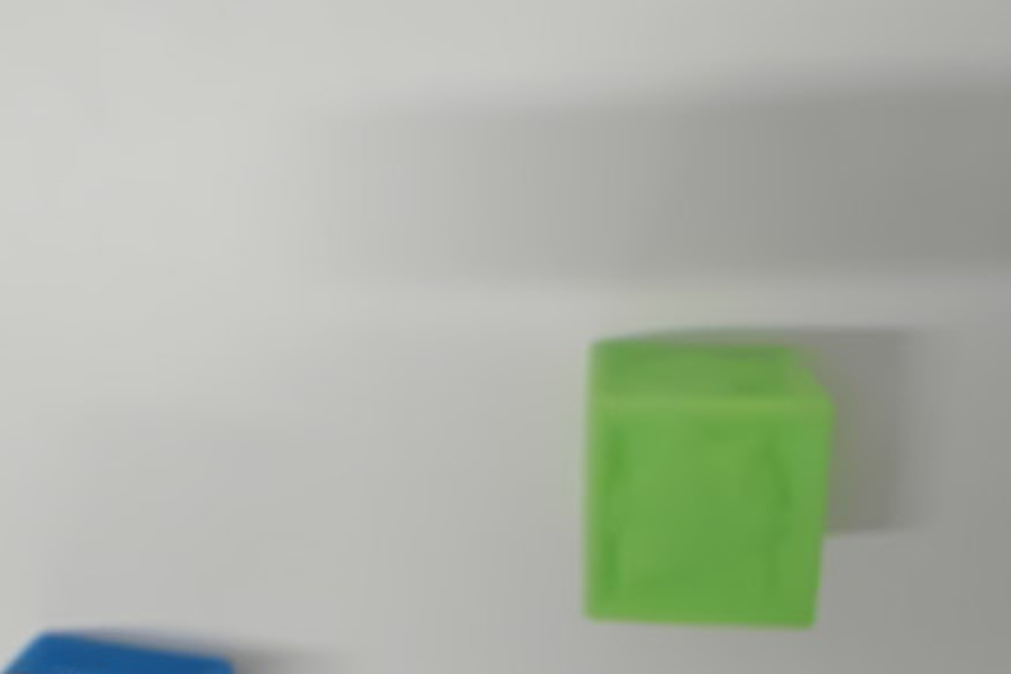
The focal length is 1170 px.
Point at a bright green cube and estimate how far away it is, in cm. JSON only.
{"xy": [709, 437], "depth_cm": 26.2}
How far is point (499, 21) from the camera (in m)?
0.281
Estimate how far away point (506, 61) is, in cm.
28.3
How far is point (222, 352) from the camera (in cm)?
30.4
